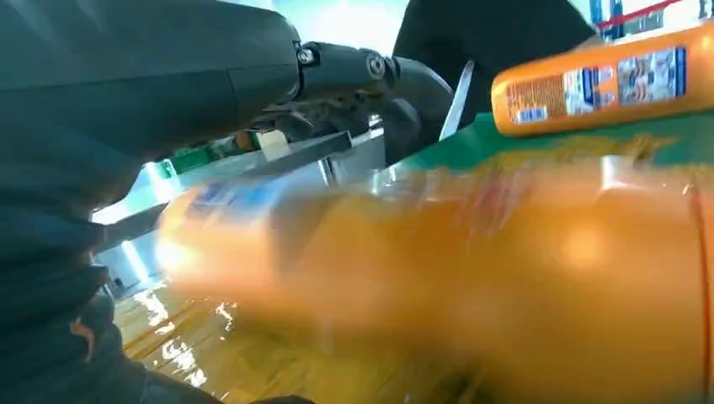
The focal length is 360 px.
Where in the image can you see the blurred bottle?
(505, 269)

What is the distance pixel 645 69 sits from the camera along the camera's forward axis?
370mm

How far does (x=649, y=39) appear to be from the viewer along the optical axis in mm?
366

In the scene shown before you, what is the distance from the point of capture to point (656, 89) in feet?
1.22

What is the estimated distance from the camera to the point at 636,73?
375mm

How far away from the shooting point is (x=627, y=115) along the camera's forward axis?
396mm

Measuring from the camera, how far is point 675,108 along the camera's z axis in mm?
369

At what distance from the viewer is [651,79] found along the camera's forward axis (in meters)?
0.37
